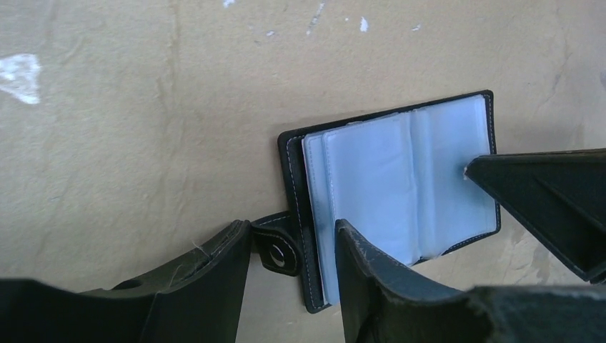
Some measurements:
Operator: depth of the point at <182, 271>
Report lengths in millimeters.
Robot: around 83 mm
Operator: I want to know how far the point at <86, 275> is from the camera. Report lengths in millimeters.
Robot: around 127 mm
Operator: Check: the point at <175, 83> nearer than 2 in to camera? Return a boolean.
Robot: false
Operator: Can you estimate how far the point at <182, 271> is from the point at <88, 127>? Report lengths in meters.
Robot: around 0.078 m
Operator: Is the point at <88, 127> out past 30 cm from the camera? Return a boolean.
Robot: false
